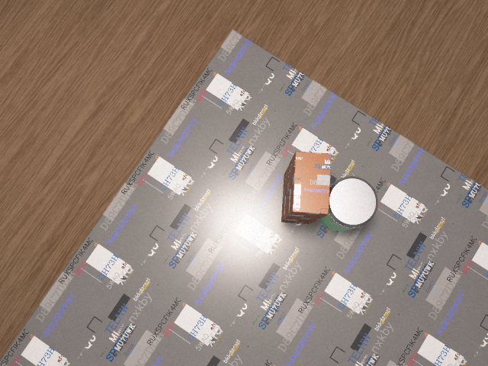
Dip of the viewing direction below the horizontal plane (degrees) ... 82
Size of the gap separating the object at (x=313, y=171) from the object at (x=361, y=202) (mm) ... 8
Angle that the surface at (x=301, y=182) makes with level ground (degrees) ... 0
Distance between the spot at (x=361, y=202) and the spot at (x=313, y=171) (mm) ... 113
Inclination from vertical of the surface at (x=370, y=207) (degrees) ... 89
